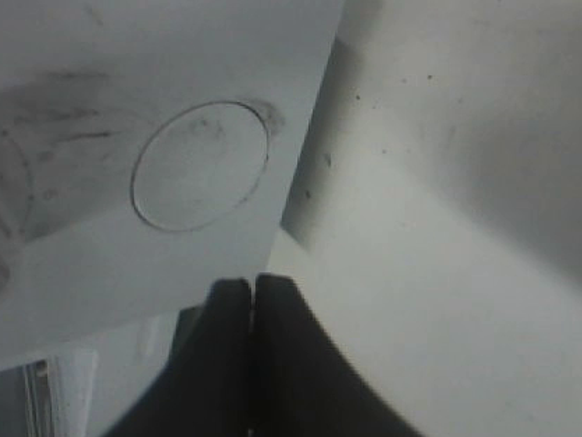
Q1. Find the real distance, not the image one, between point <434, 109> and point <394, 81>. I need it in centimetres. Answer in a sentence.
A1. Point <394, 81> lies at a distance from point <434, 109> of about 1.4 cm.

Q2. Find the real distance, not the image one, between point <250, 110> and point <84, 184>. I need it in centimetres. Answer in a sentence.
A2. Point <84, 184> lies at a distance from point <250, 110> of about 4.0 cm.

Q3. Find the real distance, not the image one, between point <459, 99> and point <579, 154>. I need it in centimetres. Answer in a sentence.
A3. Point <579, 154> lies at a distance from point <459, 99> of about 2.9 cm.

